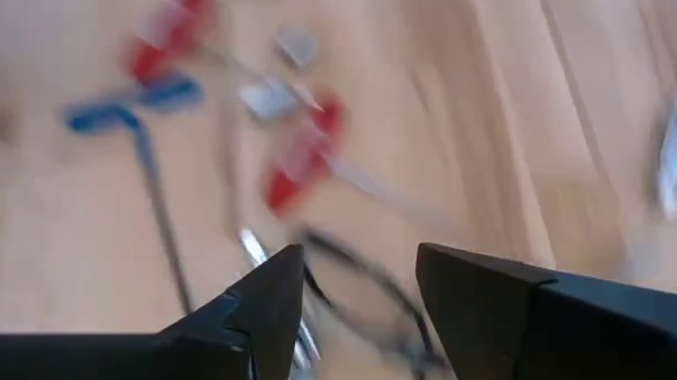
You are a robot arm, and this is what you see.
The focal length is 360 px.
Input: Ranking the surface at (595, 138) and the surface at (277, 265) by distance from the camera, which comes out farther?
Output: The surface at (595, 138)
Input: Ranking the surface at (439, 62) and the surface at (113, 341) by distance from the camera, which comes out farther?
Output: The surface at (439, 62)
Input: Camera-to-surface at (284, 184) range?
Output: 21.2 cm
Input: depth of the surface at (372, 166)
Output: 22.0 cm
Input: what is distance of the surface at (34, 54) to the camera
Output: 22.3 cm
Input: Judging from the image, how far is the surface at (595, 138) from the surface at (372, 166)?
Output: 14.9 cm
